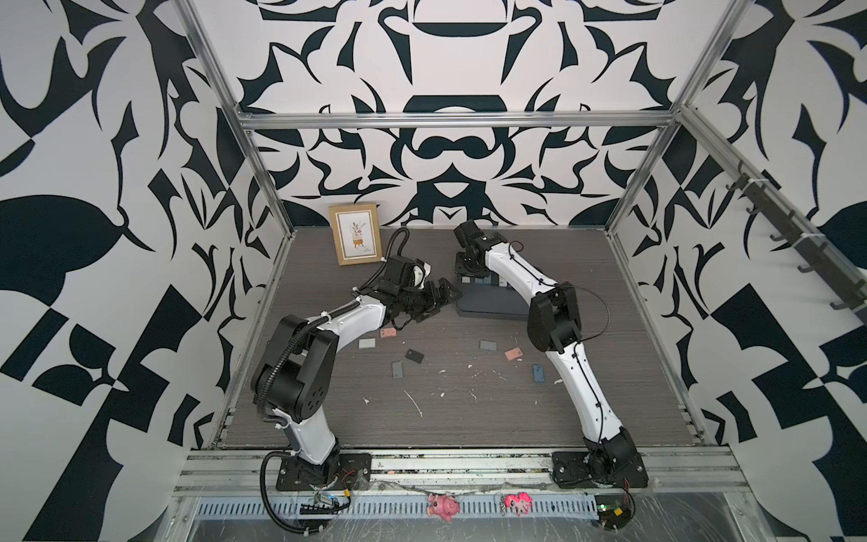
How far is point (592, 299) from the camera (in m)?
0.647
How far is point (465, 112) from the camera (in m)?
0.945
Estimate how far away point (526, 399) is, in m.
0.859
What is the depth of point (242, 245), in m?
0.994
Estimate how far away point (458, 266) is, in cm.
98.4
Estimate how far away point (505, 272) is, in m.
0.756
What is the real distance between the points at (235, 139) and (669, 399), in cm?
135.8
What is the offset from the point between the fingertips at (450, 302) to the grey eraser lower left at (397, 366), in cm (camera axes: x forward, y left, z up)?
0.1, 14.1, -16.9
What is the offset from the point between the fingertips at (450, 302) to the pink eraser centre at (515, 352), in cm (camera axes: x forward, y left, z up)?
2.8, -17.7, -13.9
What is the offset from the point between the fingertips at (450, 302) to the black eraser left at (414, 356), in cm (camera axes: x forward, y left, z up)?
3.1, 9.7, -14.8
